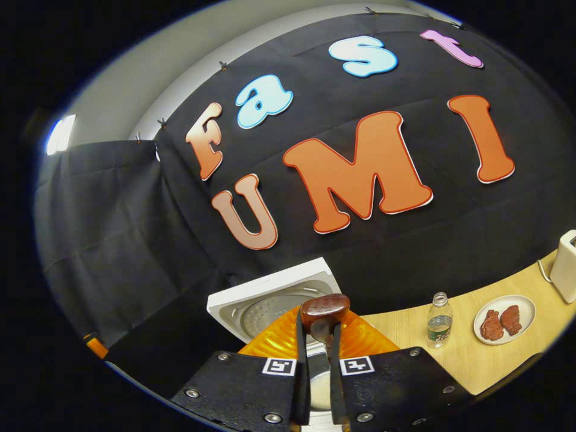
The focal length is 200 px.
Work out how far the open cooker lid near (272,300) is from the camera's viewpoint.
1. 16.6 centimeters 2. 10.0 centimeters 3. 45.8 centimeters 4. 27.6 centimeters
4.
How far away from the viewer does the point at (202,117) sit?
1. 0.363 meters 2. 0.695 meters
2.
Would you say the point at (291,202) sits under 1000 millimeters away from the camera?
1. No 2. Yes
2.
